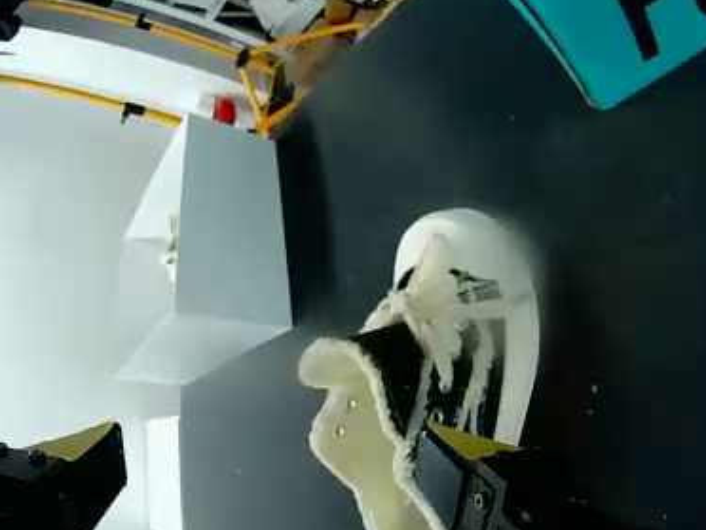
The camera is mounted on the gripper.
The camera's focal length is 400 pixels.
- Is distance camera to the surface at column 321, row 361 smaller than 16 centimeters? Return a boolean.
= false
- For this image, determine the depth of the surface at column 297, row 266. Report lengths in centimetres. No need to be exact.
= 47
- If I drew a straight line from the surface at column 579, row 50 to the surface at column 321, row 361, how long would it be (centimetres)? No need to be exact.
= 22
- How far are the surface at column 297, row 266 and the surface at column 205, row 151 from each other (centimetres)? No need to be exact.
= 19
- Check whether the surface at column 579, row 50 lies at a greater depth than the surface at column 205, row 151. Return a boolean.
= false
- Give me the difference in range between the surface at column 230, row 283 and the surface at column 462, row 523, the first being farther. Report lengths in centimetres. No need to be exact.
= 34
